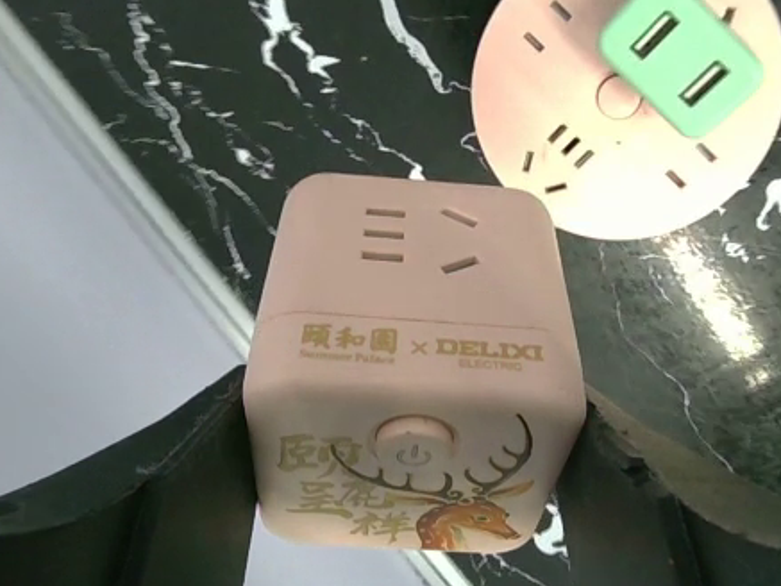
Input: To move the green adapter at x=669, y=52 away from the middle of the image, do I slide it left or right?
Output: right
Input: The arm nudges the tan cube block at x=419, y=309 directly toward the green adapter at x=669, y=52. In which image direction does the tan cube block at x=419, y=309 move, left or right?
Output: right
Input: Scrolling through this picture from its upper end, which of the green adapter at x=669, y=52 or the tan cube block at x=419, y=309 do you come across first?
Output: the green adapter
Input: Which direction should the tan cube block at x=419, y=309 be pushed, away from the camera or toward the camera, so it ends up the same distance from the lens as the green adapter at x=669, y=52?
Output: away from the camera
